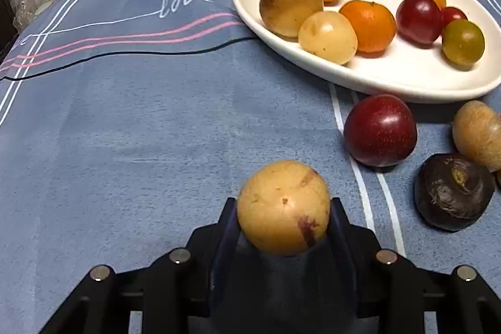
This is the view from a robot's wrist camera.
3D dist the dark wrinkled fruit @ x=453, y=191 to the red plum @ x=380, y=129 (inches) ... 1.9
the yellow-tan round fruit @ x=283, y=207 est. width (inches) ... 1.5
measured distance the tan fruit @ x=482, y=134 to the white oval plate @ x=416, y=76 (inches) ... 3.0
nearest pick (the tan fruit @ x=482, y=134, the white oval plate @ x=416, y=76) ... tan fruit
